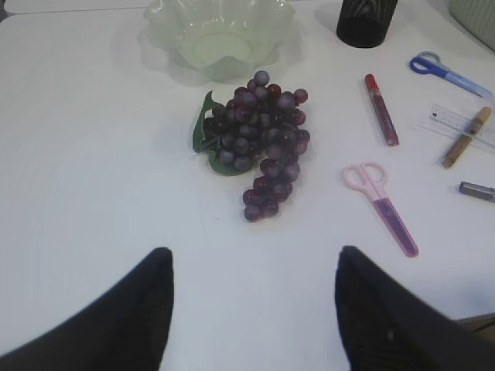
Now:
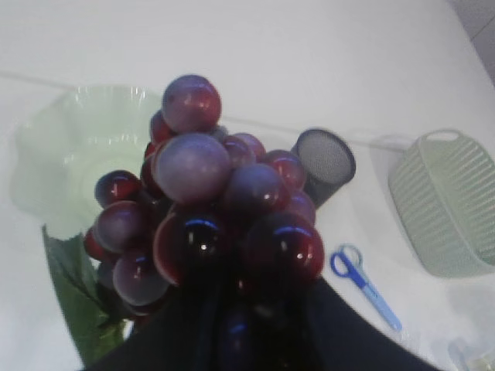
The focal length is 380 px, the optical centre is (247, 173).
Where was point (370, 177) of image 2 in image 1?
[430, 9]
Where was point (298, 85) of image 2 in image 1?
out of view
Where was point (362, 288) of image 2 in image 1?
[444, 77]
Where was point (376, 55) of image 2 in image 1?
out of view
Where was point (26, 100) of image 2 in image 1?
[139, 15]
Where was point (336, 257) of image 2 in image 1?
[414, 62]
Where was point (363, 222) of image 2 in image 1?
[433, 37]
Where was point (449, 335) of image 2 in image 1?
out of view
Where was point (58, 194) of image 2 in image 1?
[179, 57]
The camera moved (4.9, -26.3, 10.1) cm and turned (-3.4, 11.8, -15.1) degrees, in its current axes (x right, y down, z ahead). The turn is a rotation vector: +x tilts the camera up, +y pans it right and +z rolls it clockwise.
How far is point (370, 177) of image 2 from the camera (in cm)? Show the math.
Same point in image 1: (430, 9)
Lens distortion: small
Corrected for the turn = (430, 9) rotated by (3.4, -11.8, 15.1) degrees = (381, 38)
Disparity in y = 38 - 177 = -139 px
Pixels from centre = 38 - 173 = -135 px
Depth = (focal length * move down - pixels from centre * move ahead) / disparity = (380 * (-26.3) - (-135) * 10.1) / (-139) = (-9994 - (-1363.5)) / (-139) = -8630.5 / (-139) = 62.1 cm
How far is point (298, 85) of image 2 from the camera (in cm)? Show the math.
Same point in image 1: out of view, so can't triangulate
Estimated depth ≈ 68.3 cm
